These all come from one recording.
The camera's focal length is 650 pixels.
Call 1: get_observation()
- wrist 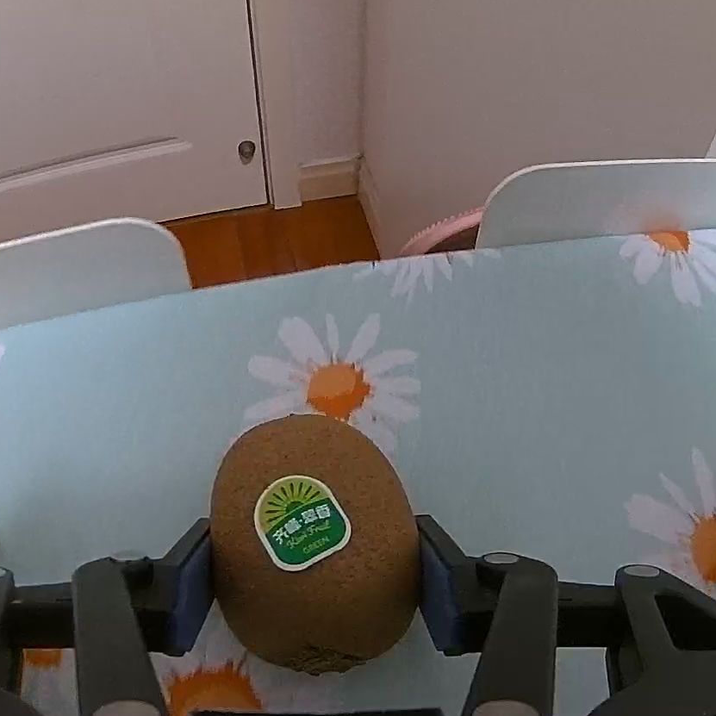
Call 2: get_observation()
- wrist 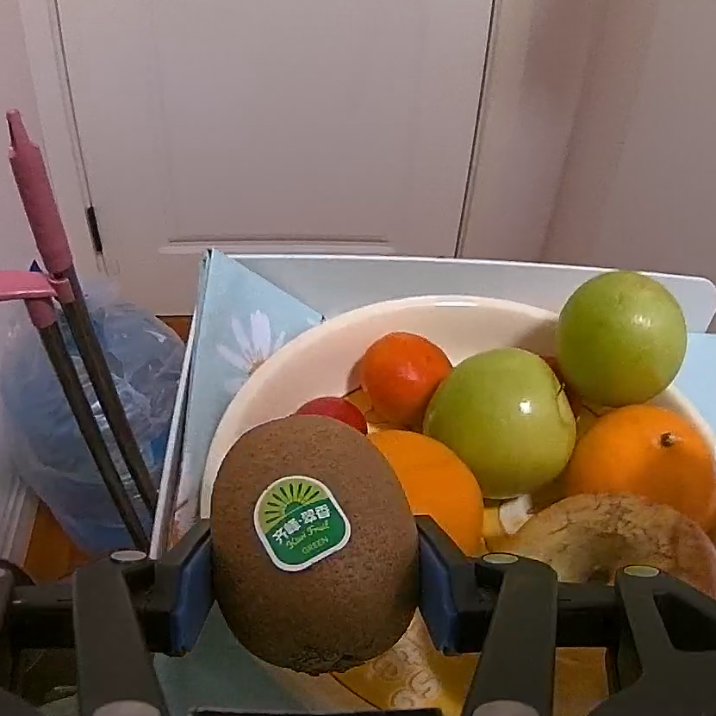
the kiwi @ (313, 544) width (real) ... 4 cm
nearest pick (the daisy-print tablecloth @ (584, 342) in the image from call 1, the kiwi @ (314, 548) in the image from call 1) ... The kiwi
